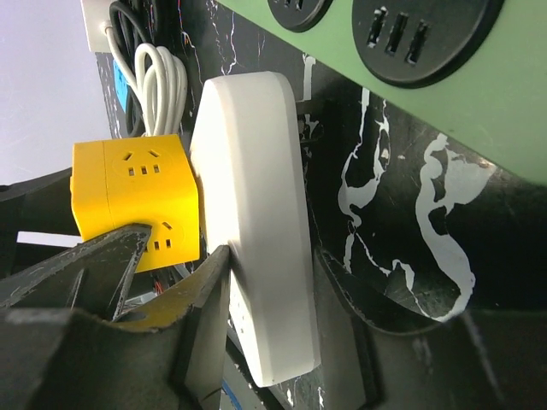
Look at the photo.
Query: If one sentence says the green power strip is not left of centre and another says the green power strip is not right of centre, which sentence is wrong, the first or the second? Format: JSON
Result: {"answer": "the second"}
Query: A horizontal scan of the image sees the yellow cube socket before the green power strip. At which edge, right or left, does the scan finish? Format: JSON
Result: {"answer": "right"}
Query: If a printed copy of the photo were rotated by 180 degrees twice, where would the yellow cube socket be, right or left? Format: JSON
Result: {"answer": "left"}
Query: If the green power strip and the yellow cube socket were towed in a line straight toward the camera, would the yellow cube socket be in front? Format: JSON
Result: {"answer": "no"}
